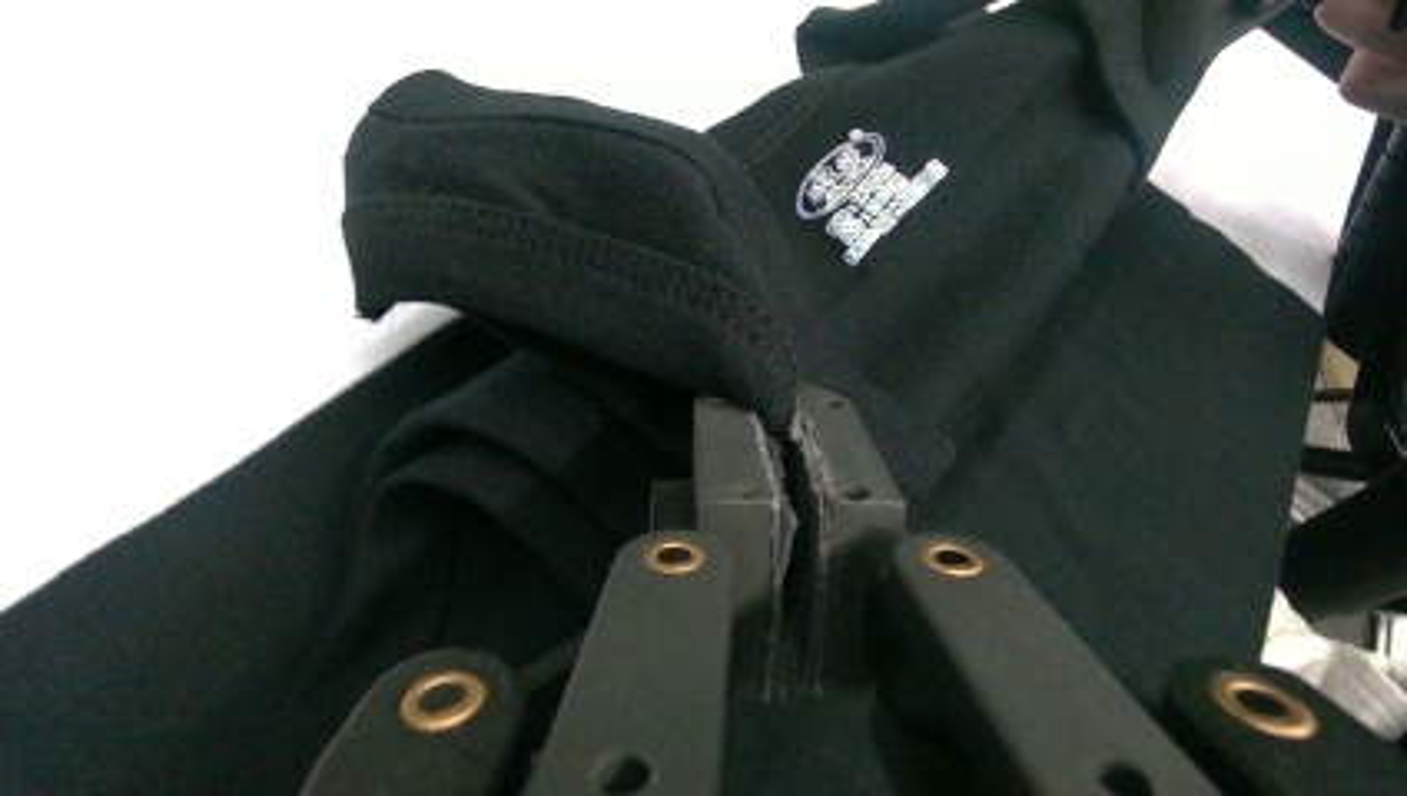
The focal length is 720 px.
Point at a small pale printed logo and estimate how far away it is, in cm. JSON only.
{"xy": [871, 177], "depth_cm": 16.3}
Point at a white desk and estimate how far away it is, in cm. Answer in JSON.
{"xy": [167, 200], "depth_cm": 16.1}
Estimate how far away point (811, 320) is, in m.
0.141
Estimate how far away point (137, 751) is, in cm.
11.4
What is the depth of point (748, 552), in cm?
8.0
